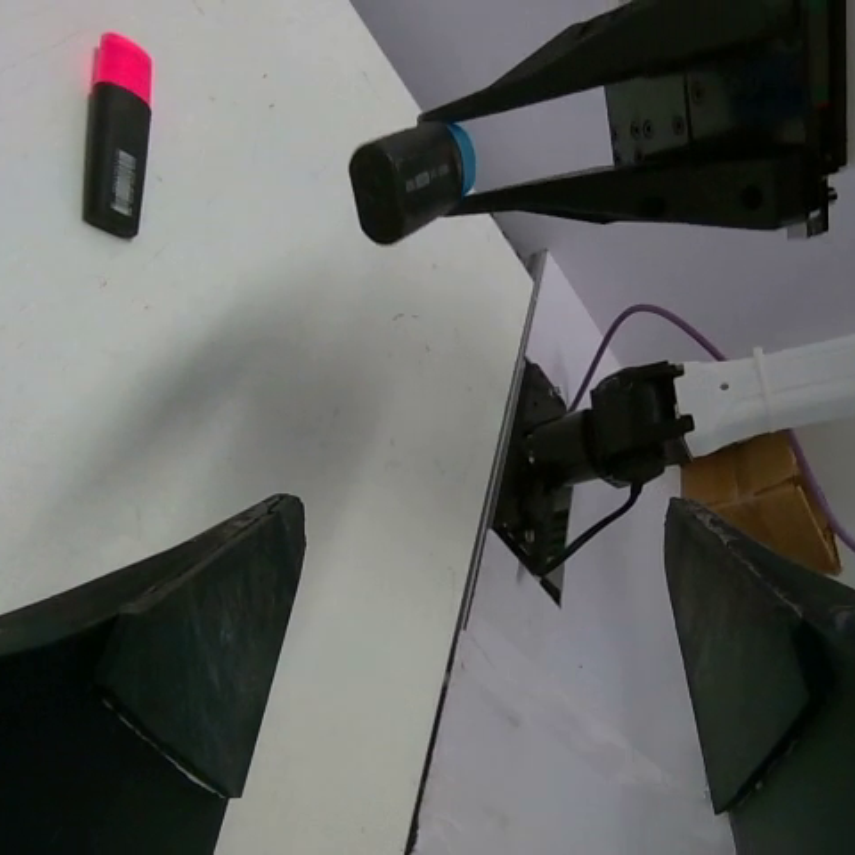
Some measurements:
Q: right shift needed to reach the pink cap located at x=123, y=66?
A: no
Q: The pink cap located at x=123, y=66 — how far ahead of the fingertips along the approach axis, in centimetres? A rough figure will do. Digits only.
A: 27
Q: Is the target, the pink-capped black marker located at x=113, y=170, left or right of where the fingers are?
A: left
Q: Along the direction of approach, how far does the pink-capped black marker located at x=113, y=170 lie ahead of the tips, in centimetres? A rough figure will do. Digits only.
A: 22
